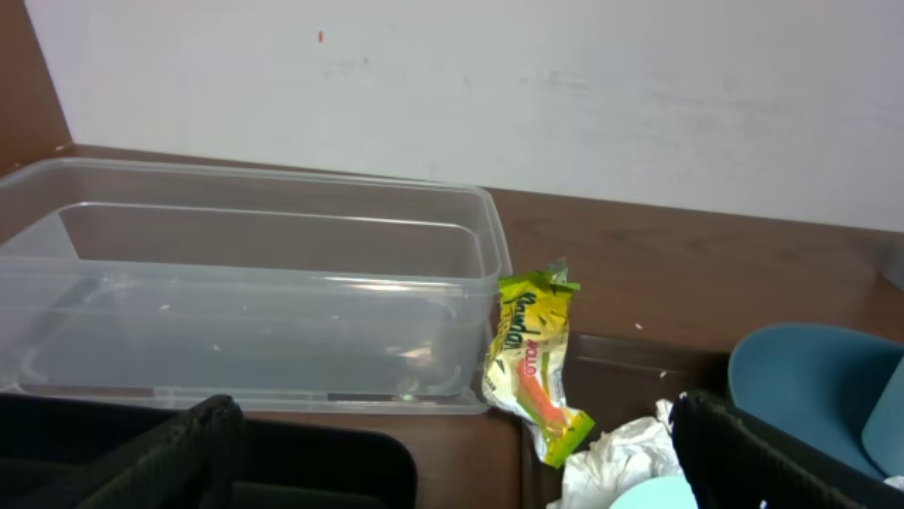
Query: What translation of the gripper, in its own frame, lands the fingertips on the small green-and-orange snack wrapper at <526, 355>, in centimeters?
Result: Shift 4.1 cm to the right, 9.5 cm down and 14.1 cm forward.
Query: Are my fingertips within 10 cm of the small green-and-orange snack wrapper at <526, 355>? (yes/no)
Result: No
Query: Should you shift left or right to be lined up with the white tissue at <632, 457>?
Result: Going by the photo, right.
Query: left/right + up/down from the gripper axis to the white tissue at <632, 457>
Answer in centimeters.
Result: Aligning the claw with the white tissue at <632, 457> in the tool frame takes 9.3 cm to the right and 12.7 cm down.
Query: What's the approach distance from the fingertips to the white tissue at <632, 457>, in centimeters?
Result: The white tissue at <632, 457> is 9.7 cm ahead.
